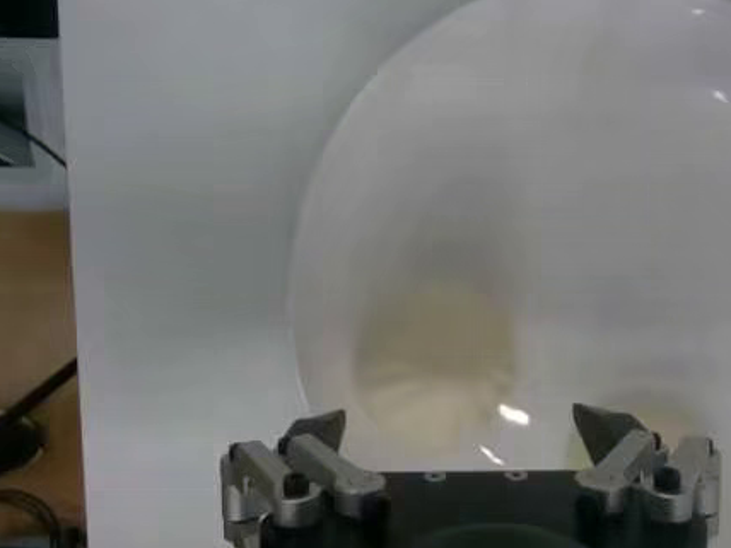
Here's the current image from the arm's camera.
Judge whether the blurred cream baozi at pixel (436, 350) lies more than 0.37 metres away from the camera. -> no
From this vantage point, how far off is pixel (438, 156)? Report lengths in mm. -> 280
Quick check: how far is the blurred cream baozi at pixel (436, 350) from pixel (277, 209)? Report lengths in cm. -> 10.9
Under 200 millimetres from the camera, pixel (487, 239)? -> no
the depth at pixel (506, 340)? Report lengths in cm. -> 28.8
